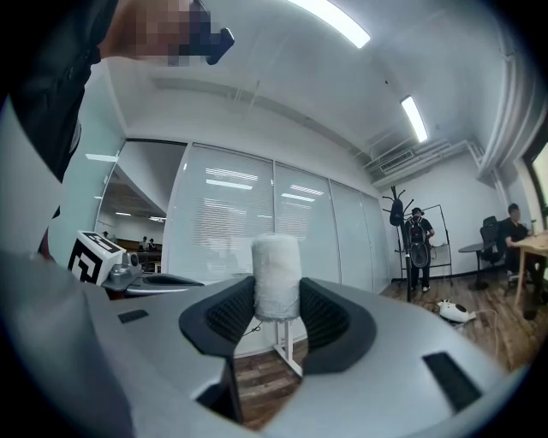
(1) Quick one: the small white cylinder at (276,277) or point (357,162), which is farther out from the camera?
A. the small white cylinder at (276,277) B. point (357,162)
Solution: B
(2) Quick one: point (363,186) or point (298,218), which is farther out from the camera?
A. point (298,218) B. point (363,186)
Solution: B
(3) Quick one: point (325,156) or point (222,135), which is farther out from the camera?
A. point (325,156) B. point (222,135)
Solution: A
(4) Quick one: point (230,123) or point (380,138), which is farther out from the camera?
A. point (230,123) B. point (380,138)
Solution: B
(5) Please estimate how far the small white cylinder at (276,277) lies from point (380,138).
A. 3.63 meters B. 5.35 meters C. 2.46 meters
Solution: A
